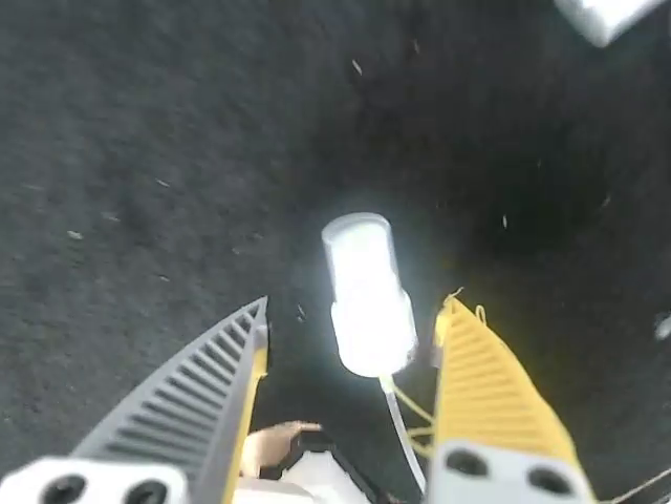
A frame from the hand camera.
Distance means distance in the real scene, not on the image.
What's the distance between the spot at pixel 187,370 and the spot at pixel 450,53? Tell me briefly.
Roughly 3.7 inches.
Estimate depth: the spot at pixel 146,118. Tell me briefly.
Depth: 4.7 inches.
Depth reading at the spot at pixel 41,470? Tell me briefly.
2.8 inches or so.
depth from camera for the spot at pixel 656,69
Answer in a sentence.
The spot at pixel 656,69 sits about 4.6 inches away.
Estimate the real-world distance between the spot at pixel 41,470 and the spot at pixel 390,166. Tell me briefly.
Looks like 3.9 inches.
If you stretched a string from the spot at pixel 146,118 straight to the spot at pixel 368,131, how long would it be? Tell me briefly.
Roughly 2.2 inches.
